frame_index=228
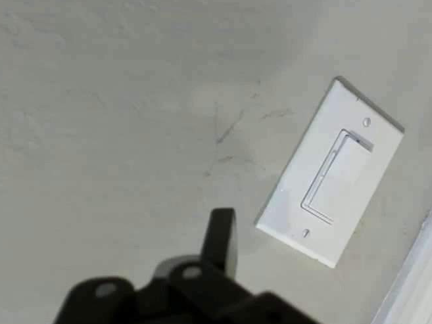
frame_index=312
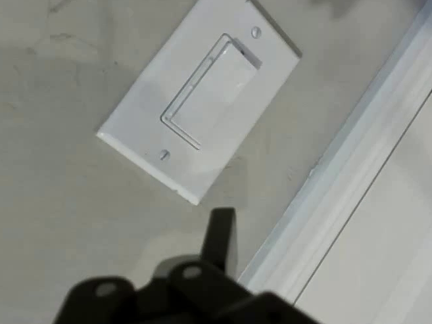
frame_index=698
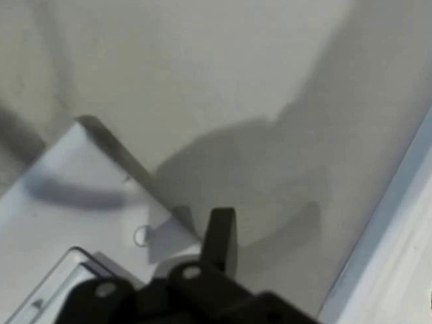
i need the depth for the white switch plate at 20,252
~0.138 m
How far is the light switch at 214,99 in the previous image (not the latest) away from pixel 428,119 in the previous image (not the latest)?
~0.228 m
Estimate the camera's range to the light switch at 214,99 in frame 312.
~0.301 m
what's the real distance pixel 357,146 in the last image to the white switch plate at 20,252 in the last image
~0.163 m
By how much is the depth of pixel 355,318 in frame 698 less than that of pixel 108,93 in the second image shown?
0.051 m
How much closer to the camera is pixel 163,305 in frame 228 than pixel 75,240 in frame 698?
0.034 m
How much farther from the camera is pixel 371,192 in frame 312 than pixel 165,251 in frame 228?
0.083 m
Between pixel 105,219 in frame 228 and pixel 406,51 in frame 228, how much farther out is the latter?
~0.062 m
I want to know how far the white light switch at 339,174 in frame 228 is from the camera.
~0.351 m
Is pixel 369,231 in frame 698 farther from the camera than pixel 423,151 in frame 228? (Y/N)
N
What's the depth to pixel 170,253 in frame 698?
~0.167 m
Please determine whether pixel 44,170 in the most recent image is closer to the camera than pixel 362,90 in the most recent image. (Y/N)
Y
